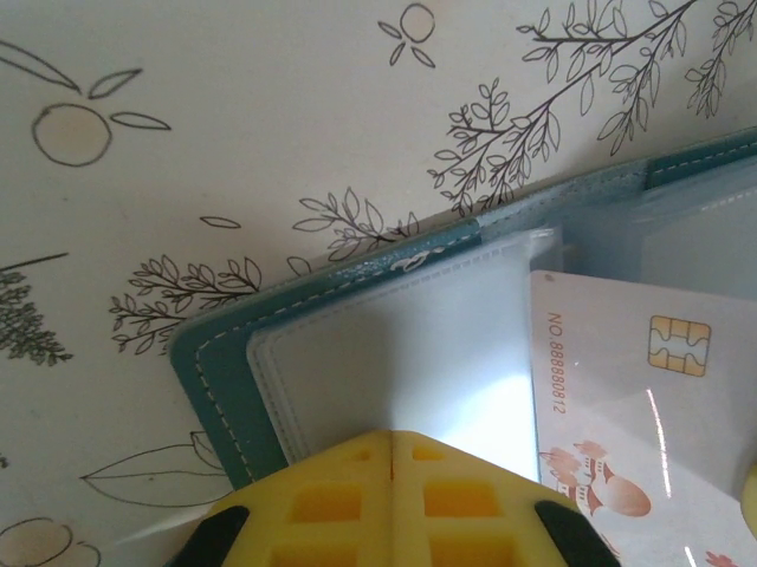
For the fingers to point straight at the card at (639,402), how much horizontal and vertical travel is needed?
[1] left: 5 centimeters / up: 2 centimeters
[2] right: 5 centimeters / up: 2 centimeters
[2] right: 5 centimeters / up: 2 centimeters
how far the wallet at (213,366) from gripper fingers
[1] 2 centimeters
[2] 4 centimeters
[2] 4 centimeters
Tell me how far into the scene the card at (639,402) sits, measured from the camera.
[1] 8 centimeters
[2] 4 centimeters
[1] 8 centimeters
